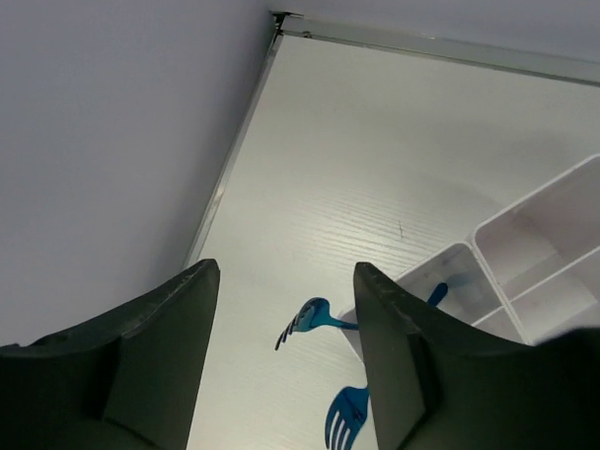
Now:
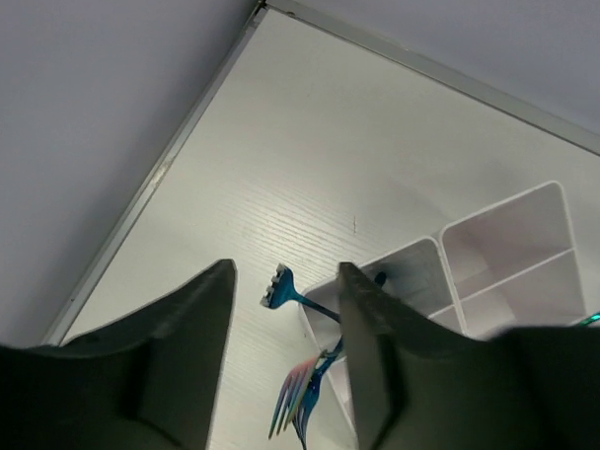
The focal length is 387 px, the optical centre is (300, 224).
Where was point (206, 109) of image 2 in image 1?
[242, 144]
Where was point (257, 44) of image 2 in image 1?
[279, 72]
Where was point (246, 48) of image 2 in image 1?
[269, 78]
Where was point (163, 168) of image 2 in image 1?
[214, 207]
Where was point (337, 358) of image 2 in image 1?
hidden
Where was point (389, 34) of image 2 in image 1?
[407, 27]
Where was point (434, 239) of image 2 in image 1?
[467, 242]
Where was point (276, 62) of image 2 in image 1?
[300, 84]
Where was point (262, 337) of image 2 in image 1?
[325, 354]
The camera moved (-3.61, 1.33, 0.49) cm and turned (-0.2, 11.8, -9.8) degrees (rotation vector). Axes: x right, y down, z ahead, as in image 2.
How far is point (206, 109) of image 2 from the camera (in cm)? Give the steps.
Same point in image 1: (242, 144)
Lens distortion: small
With the camera's turn undone = (242, 144) rotated by (0.2, -11.8, 9.8) degrees = (173, 122)
Shift in x = 173 - 206 = -33 px
Pixels from centre = 173 - 300 = -127 px
Depth = (focal length * move right - pixels from centre * move ahead) / shift = (387 * (-3.61) - (-127) * 0.49) / (-33) = (-1397.07 - (-62.23)) / (-33) = -1334.84 / (-33) = 40.4 cm
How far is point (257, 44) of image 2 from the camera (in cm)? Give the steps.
Same point in image 1: (279, 72)
Lens distortion: small
With the camera's turn undone = (279, 72) rotated by (0.2, -11.8, 9.8) degrees = (225, 58)
Shift in x = 225 - 257 = -32 px
Pixels from centre = 225 - 300 = -75 px
Depth = (focal length * move right - pixels from centre * move ahead) / shift = (387 * (-3.61) - (-75) * 0.49) / (-32) = (-1397.07 - (-36.75)) / (-32) = -1360.32 / (-32) = 42.5 cm
